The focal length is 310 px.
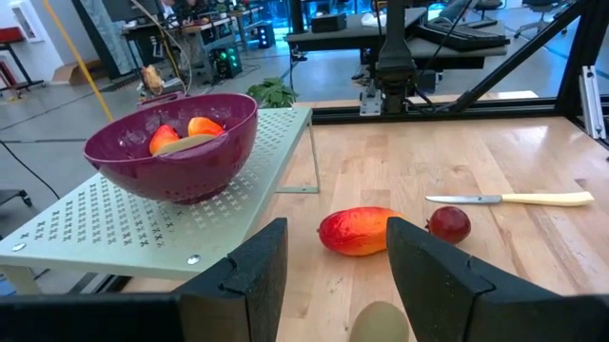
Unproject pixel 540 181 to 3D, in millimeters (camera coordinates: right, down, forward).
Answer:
(363, 12, 475)

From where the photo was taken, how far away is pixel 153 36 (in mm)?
4232

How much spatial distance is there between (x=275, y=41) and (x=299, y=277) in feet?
20.543

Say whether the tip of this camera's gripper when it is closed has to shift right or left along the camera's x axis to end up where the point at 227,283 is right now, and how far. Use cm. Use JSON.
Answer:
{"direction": "left", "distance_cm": 2.6}

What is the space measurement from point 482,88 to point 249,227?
0.637 m

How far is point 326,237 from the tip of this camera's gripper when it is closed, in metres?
0.282

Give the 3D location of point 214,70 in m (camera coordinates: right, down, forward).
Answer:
(-1.428, -1.600, 4.744)

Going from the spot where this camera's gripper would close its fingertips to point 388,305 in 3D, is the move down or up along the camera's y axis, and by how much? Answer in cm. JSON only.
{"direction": "down", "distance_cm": 10.5}

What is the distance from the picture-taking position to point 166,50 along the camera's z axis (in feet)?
13.893

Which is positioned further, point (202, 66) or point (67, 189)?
point (202, 66)

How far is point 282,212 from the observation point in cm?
49.6

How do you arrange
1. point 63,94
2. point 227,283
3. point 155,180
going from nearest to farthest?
point 227,283 < point 155,180 < point 63,94

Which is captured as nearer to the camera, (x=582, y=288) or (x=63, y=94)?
(x=582, y=288)

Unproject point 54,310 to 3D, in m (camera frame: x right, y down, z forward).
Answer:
(-0.030, 0.016, 0.036)

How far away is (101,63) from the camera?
4.908m

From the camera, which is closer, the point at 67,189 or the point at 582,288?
the point at 582,288

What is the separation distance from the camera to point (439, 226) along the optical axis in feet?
1.260

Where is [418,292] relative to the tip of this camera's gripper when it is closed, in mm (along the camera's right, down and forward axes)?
(19, 12, -29)

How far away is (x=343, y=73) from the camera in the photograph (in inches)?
150.81

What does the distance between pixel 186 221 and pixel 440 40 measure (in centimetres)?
112.3

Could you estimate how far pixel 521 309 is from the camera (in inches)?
1.84

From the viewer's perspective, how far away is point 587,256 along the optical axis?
35.0 cm

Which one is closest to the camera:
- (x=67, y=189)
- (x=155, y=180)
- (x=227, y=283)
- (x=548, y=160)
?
(x=227, y=283)

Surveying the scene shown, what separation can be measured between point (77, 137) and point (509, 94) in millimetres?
3918

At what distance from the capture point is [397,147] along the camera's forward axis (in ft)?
2.048

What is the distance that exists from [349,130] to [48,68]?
6.585 metres

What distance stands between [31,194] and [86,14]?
3.479m
